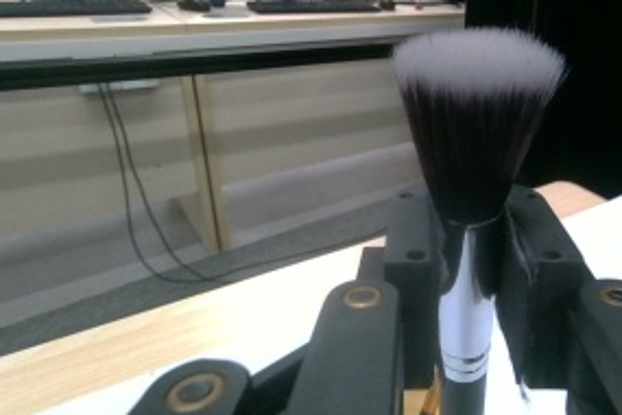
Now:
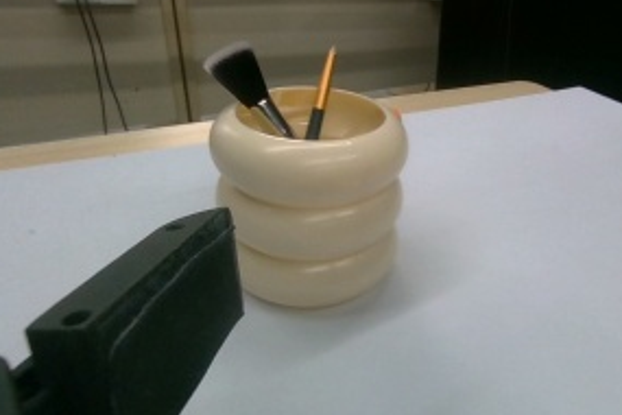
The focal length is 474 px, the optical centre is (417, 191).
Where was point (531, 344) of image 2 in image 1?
out of view
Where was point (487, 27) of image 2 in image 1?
hidden
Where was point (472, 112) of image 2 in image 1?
hidden
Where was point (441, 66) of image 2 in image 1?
hidden
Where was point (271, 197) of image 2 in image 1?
out of view
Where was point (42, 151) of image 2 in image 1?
[74, 349]
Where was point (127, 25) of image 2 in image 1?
[148, 105]
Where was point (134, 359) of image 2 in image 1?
on the gripper
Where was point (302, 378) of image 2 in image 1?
out of view
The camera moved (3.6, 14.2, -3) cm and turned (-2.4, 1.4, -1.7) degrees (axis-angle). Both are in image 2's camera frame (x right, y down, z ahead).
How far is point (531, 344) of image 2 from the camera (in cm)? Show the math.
Same point in image 1: out of view, so can't triangulate
Depth by eye ≈ 25.5 cm
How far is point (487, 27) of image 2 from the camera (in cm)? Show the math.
Same point in image 1: hidden, so can't triangulate
Depth by eye ≈ 152.7 cm
